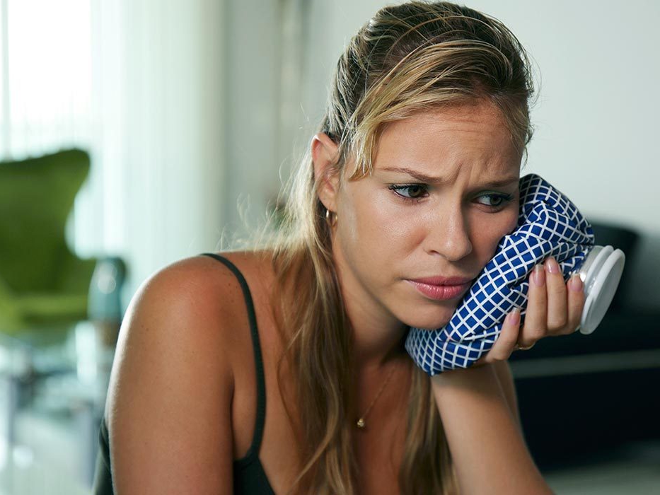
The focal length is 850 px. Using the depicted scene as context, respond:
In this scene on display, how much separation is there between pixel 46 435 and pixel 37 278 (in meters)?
1.06

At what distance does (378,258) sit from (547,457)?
2269 millimetres

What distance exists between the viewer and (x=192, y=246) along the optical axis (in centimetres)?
589

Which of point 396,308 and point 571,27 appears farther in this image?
point 571,27

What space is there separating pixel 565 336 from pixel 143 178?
3381 millimetres

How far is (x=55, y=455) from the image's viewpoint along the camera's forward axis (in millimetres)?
3446

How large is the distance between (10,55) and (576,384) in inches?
144

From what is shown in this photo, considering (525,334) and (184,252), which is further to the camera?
(184,252)

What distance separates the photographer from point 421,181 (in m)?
1.03

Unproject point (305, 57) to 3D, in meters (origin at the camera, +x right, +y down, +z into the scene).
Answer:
(-0.17, -1.37, 6.16)

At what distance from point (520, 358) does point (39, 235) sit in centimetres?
274

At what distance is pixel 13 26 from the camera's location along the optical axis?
4906 mm

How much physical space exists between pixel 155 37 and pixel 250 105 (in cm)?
85

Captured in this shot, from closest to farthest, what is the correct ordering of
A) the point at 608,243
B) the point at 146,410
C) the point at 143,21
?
1. the point at 146,410
2. the point at 608,243
3. the point at 143,21

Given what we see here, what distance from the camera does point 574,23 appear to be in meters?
3.73

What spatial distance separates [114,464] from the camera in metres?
1.11

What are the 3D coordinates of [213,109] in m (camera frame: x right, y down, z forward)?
(-0.80, -0.95, 5.86)

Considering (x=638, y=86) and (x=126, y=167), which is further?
(x=126, y=167)

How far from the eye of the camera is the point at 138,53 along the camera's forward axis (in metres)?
5.51

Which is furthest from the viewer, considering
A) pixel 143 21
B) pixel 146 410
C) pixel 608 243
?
pixel 143 21

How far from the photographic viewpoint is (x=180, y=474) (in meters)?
1.06

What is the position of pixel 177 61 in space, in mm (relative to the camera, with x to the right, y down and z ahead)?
(-1016, -1245, 5706)

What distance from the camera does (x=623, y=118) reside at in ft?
11.8
